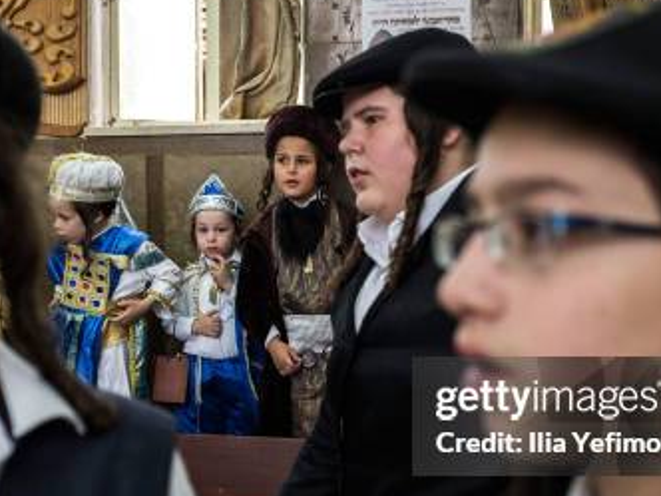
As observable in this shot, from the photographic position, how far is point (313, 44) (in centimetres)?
656

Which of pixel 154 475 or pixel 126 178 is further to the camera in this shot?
pixel 126 178

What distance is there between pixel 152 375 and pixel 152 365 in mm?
66

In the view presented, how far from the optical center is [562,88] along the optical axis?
2.58 feet

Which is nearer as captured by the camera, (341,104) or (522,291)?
(522,291)

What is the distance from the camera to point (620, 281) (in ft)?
2.72

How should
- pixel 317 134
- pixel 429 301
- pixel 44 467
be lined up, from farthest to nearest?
pixel 317 134
pixel 429 301
pixel 44 467

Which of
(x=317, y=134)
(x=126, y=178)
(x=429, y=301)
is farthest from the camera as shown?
(x=126, y=178)

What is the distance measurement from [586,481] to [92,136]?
6.15 m

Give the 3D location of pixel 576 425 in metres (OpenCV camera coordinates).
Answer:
(0.25, 0.18, 1.04)

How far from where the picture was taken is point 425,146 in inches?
85.6

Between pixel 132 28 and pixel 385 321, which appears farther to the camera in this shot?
pixel 132 28

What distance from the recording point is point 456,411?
1.34 m

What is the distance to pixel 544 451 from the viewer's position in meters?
1.06

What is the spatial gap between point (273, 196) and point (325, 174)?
1151mm

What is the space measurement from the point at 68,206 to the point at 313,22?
2.24 m

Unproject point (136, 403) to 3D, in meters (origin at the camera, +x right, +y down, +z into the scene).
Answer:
(-0.25, 0.20, 1.28)

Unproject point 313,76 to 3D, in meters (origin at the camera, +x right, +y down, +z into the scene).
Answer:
(-0.11, -1.09, 6.56)

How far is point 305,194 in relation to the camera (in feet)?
16.7

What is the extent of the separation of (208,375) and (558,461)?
168 inches

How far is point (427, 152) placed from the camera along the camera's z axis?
217 cm

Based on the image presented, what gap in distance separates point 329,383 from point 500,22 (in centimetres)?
450

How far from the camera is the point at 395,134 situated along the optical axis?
7.25ft
